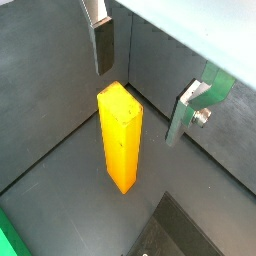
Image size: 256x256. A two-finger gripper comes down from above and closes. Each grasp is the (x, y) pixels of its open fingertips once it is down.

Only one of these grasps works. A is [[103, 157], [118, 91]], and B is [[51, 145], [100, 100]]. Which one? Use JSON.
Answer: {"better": "A", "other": "slips"}

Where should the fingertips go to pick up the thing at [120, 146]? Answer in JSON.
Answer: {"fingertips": [[88, 130], [152, 122]]}

